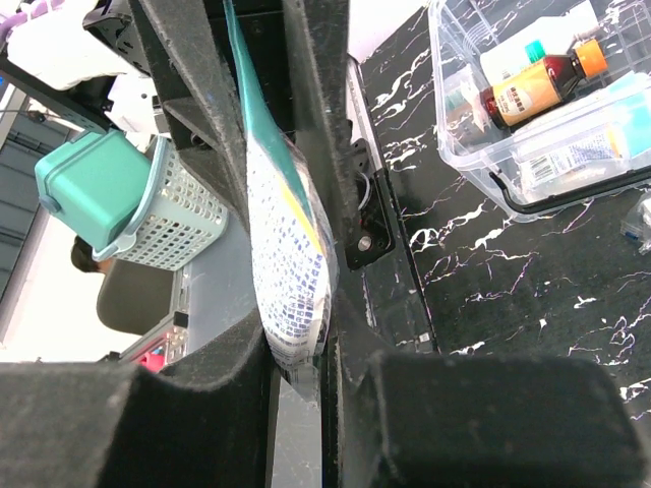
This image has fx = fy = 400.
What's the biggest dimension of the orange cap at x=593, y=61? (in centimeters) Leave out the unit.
2.8
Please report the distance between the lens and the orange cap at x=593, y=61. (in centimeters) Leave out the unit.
34.1
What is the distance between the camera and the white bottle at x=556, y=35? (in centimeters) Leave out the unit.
36.9
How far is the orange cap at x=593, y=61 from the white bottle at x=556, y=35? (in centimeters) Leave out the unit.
5.0
